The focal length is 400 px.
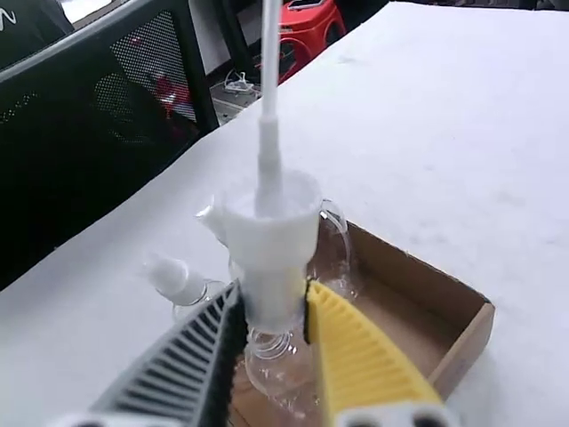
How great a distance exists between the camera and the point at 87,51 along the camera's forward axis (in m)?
0.433

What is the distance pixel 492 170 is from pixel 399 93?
17.6 centimetres

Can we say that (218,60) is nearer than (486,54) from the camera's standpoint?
No

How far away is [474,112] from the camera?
0.439 meters

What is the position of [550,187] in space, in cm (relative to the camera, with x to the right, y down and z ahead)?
(22.8, -2.3, 34.6)

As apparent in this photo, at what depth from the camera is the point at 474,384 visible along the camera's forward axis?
258 mm

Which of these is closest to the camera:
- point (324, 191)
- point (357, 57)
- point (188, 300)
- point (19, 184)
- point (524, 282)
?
point (188, 300)

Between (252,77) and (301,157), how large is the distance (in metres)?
1.745

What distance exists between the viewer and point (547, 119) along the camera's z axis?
0.402 meters

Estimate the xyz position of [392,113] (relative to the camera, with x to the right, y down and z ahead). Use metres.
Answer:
(0.127, -0.120, 0.480)

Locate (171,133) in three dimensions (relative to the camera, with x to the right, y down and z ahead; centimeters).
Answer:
(-18.3, -12.7, 63.8)

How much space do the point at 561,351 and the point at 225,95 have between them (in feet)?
6.476

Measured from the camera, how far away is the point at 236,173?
0.483 meters

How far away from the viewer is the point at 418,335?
28.8cm

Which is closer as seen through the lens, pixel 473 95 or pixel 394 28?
pixel 473 95

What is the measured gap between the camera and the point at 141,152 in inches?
23.77

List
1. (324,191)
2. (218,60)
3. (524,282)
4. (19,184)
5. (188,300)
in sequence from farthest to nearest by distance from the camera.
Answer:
(218,60) → (19,184) → (324,191) → (524,282) → (188,300)

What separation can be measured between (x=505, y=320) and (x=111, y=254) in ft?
1.261

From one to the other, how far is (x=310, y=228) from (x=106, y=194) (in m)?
0.552

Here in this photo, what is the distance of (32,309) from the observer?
421 millimetres

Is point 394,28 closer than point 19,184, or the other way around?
point 19,184

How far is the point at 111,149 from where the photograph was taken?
557mm

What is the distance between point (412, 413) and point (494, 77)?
0.494 metres
